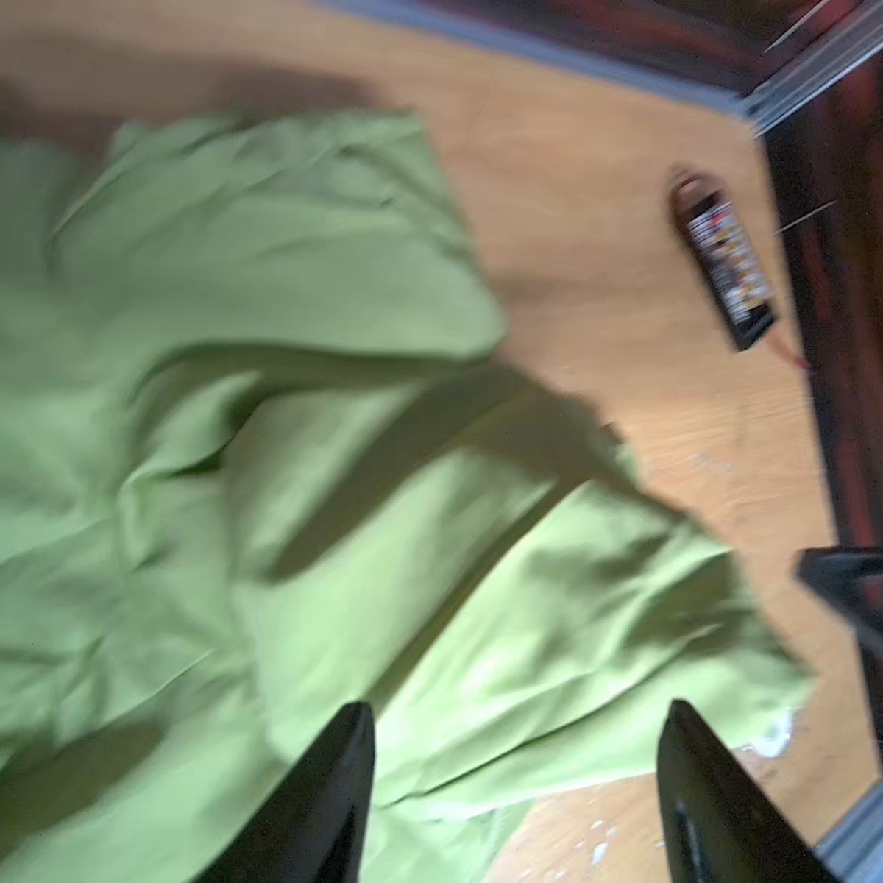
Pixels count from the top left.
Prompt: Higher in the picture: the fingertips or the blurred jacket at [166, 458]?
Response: The blurred jacket at [166, 458].

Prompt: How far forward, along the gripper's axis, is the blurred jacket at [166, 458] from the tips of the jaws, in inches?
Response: 5.1in.

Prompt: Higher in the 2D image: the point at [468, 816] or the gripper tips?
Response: The gripper tips.

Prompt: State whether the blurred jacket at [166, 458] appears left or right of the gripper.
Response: Left.

